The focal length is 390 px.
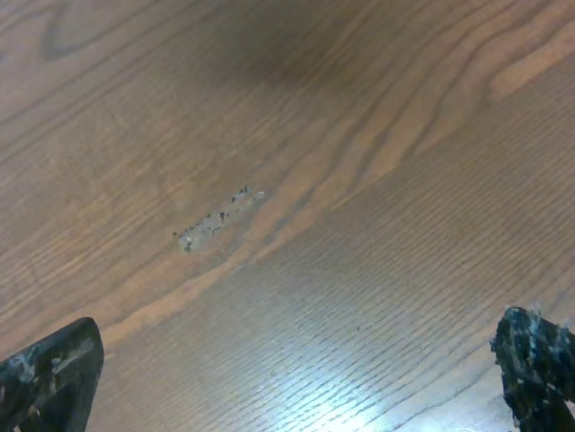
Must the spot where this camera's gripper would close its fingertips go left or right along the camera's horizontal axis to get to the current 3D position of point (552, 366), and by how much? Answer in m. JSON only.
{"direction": "right", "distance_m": 0.047}

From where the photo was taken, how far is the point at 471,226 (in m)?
0.292

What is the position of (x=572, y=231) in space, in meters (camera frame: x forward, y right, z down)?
(0.282, 0.210, 0.011)

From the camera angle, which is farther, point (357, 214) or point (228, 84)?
point (228, 84)

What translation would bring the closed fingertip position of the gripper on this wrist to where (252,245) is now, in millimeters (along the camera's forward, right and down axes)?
(220, -29, -11)

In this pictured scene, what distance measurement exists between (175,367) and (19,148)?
240mm

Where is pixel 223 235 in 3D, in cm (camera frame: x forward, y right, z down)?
(31.9, -5.2, 1.6)

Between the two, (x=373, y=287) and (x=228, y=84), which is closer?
(x=373, y=287)

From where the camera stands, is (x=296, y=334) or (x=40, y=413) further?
(x=296, y=334)

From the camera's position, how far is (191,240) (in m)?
0.323

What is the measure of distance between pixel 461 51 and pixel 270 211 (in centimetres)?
19.6

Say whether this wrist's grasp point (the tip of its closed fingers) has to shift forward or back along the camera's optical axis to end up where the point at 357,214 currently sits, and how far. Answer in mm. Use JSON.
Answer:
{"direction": "forward", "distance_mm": 210}

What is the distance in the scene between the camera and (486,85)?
0.296 meters

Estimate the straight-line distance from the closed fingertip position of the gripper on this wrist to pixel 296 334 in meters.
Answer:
0.220

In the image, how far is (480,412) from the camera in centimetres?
28.5

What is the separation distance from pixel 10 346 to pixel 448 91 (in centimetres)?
42.7

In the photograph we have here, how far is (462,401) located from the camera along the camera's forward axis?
0.941ft

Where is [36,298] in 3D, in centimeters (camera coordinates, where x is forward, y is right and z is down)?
(34.0, -21.9, 7.2)

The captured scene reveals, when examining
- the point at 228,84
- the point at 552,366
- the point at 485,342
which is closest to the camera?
the point at 552,366

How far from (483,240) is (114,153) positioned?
309 mm

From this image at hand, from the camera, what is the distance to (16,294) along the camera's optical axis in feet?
1.124

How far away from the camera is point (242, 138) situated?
0.321 metres

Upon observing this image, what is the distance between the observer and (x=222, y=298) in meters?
0.317

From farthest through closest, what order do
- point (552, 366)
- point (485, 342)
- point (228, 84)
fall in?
point (228, 84) → point (485, 342) → point (552, 366)

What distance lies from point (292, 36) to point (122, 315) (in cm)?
27.2

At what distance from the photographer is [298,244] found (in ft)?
1.017

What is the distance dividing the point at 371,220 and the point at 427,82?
0.116 meters
